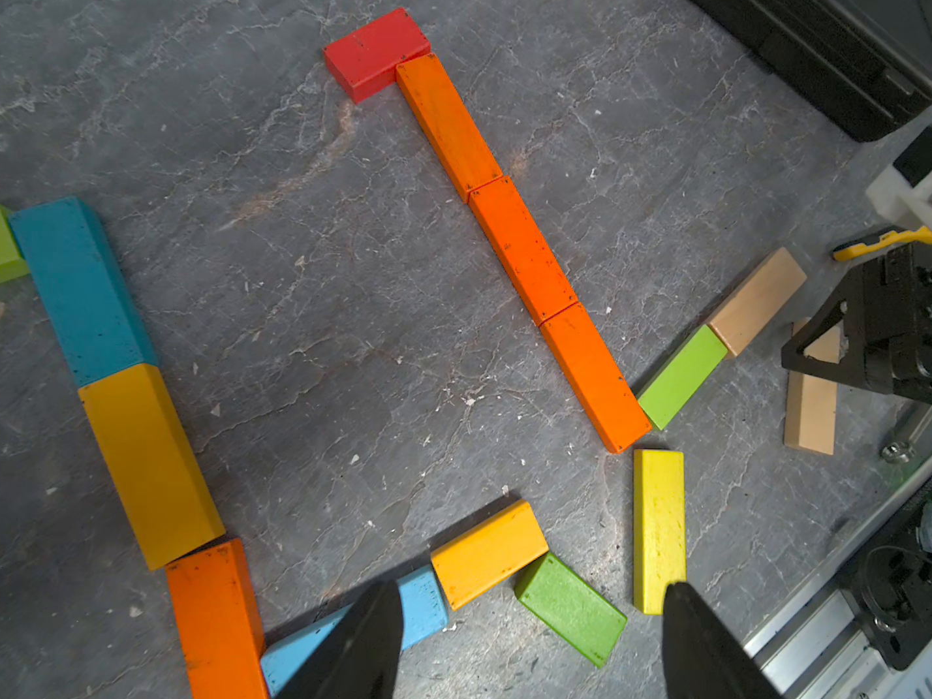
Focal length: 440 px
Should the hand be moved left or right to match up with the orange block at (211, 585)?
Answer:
left
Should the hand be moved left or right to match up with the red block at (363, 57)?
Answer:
left
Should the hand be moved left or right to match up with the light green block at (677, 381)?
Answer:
right
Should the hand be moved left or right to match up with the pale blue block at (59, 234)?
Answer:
left
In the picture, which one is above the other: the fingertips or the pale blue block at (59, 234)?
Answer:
the pale blue block at (59, 234)
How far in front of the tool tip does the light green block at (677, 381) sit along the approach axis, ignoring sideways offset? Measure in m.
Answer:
0.188 m
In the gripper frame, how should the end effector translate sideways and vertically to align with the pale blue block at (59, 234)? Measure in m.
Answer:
left 0.234 m and up 0.042 m
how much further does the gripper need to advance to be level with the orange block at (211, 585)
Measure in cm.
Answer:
7.9 cm
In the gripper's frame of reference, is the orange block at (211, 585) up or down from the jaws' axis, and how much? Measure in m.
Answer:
down 0.096 m
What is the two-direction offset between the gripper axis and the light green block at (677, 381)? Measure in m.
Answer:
right 0.098 m and down 0.053 m
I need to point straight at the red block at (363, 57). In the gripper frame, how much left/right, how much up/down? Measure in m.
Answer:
left 0.102 m and up 0.123 m
